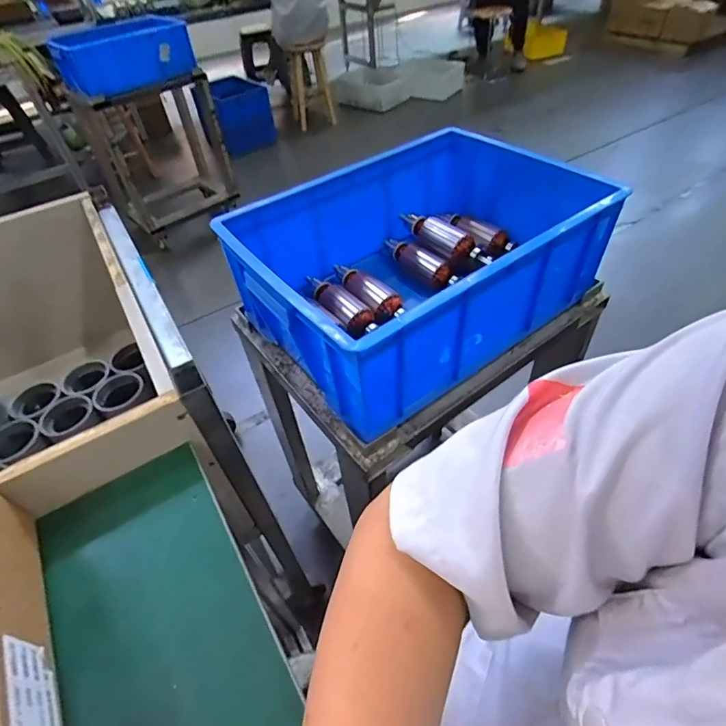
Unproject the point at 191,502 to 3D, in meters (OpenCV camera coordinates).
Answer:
(-0.179, 0.145, 0.469)

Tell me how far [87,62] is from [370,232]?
169.8cm

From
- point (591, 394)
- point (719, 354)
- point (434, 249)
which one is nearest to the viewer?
point (719, 354)

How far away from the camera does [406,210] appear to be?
82.0 cm

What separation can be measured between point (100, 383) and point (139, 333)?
10.97 inches

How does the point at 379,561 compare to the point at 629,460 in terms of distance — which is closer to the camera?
the point at 629,460

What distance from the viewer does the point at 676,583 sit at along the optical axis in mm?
192

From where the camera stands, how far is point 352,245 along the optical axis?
0.801 metres

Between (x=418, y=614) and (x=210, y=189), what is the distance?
2.543 metres

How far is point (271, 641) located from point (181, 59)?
7.057 ft

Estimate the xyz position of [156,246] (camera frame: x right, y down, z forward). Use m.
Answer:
(-1.009, -0.569, 2.189)

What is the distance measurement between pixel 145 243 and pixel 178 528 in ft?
6.721

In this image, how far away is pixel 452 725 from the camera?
38.3 centimetres

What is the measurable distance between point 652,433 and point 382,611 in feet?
0.523

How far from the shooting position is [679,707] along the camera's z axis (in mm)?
164

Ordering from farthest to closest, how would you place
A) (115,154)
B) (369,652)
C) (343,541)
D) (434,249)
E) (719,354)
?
(115,154), (343,541), (434,249), (369,652), (719,354)

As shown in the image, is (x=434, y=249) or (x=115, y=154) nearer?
(x=434, y=249)

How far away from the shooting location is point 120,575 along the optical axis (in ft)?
1.396

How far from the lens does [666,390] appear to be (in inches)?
7.07

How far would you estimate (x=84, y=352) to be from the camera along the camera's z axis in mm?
997

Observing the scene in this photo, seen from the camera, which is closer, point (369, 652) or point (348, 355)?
point (369, 652)

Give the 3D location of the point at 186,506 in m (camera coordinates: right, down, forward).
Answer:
(-0.184, 0.150, 0.466)

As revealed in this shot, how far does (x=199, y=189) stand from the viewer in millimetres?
2384
